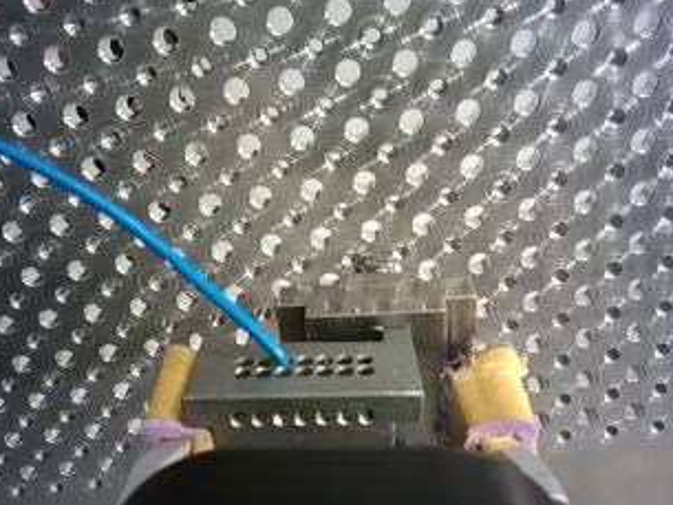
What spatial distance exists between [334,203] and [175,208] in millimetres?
66

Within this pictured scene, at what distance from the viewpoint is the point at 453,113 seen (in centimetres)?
25.9

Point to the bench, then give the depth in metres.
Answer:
[579, 157], 0.266 metres

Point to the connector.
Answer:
(305,393)

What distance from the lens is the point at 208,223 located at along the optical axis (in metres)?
0.279

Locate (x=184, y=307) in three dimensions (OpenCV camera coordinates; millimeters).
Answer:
(-68, 25, 297)

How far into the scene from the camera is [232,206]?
0.276 metres

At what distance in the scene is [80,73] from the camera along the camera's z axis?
255 millimetres

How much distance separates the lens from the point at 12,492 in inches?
13.51

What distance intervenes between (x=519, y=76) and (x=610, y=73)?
34 millimetres

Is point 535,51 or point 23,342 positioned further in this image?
point 23,342

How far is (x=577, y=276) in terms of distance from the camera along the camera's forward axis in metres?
0.288

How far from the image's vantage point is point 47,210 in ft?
0.912

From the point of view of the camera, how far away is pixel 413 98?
25.7 centimetres

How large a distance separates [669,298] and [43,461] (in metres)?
0.310

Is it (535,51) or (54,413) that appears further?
(54,413)

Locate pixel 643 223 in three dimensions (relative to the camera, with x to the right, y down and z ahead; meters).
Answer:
(0.127, -0.012, 0.278)

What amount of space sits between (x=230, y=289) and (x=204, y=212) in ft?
0.124
